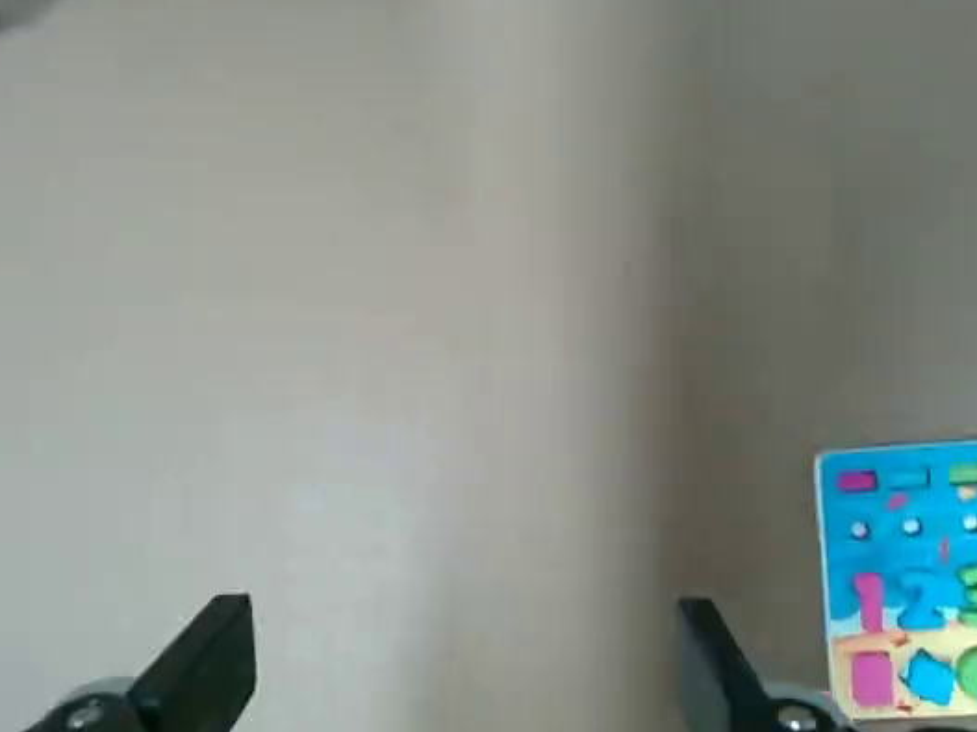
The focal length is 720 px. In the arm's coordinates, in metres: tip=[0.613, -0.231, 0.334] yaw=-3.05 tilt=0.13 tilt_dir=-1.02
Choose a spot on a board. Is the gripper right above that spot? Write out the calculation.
Board: at (959, 579)
Spot straight below the gripper: (533, 446)
Offset right in the picture ≈ 0.276 m
Offset up in the picture ≈ -0.085 m
Picture right, in the arm's axes = (cos(yaw), sin(yaw)) = (cos(-3.05), sin(-3.05)) = (-0.996, -0.091)
Picture up, in the arm's axes = (-sin(yaw), cos(yaw)) = (0.091, -0.996)
Move = offset right × picture right + offset up × picture up = 0.276 × (-0.996, -0.091) + (-0.085) × (0.091, -0.996) = (-0.283, 0.060) m
Goal = tip + move = (0.613, -0.231) + (-0.283, 0.060) = (0.330, -0.171) m
Length of the move = √((-0.283)² + 0.060²) = 0.289 m
Lined up (within 0.02 m)? 0.289 ≥ 0.02, so no
